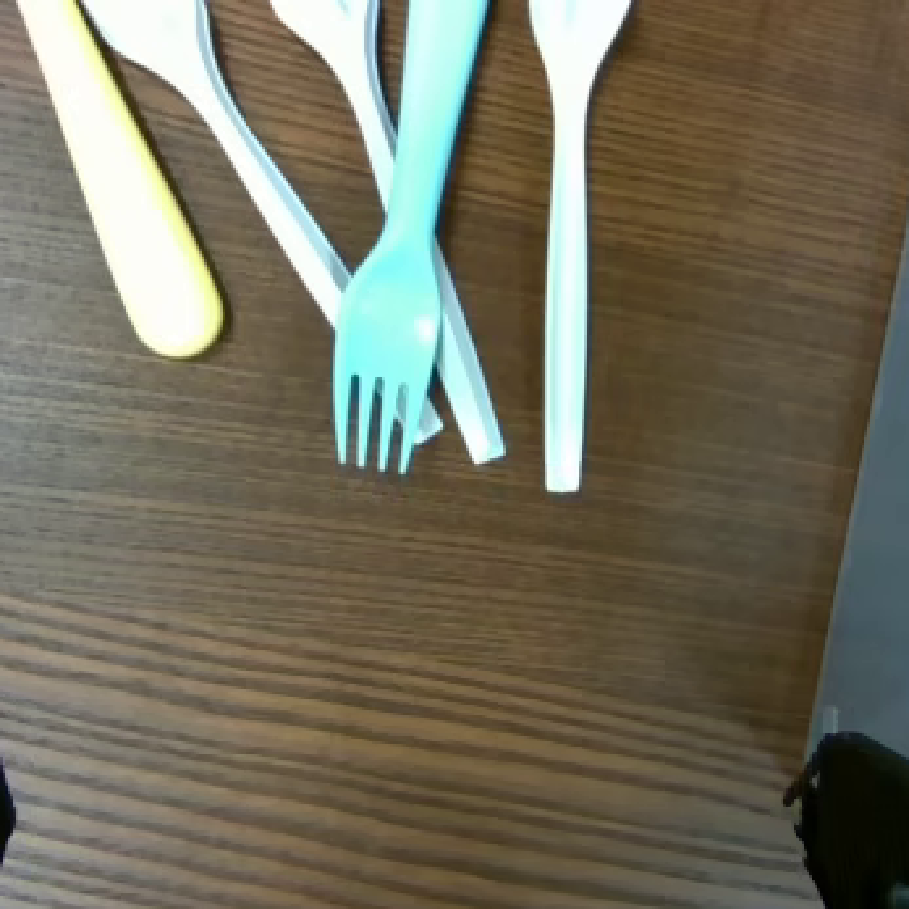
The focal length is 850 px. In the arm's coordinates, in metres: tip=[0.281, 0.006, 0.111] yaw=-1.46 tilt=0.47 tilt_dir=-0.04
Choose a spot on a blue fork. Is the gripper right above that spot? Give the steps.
Blue fork: at (394, 297)
Where the gripper would land: (373, 607)
Offset right in the image ≈ 0.004 m
Offset up in the image ≈ 0.077 m
Image right, in the arm's axes = (cos(yaw), sin(yaw)) = (cos(-1.46), sin(-1.46)) = (0.111, -0.994)
Image up, in the arm's axes = (-sin(yaw), cos(yaw)) = (0.994, 0.111)
Move = offset right * image right + offset up * image up = 0.004 * (0.111, -0.994) + 0.077 * (0.994, 0.111) = (0.077, 0.005) m
Target = tip + move = (0.281, 0.006) + (0.077, 0.005) = (0.358, 0.011) m
Distance to move = sqrt(0.077^2 + 0.005^2) = 0.077 m
Lined up (within 0.02 m)? 0.077 >= 0.02, so no
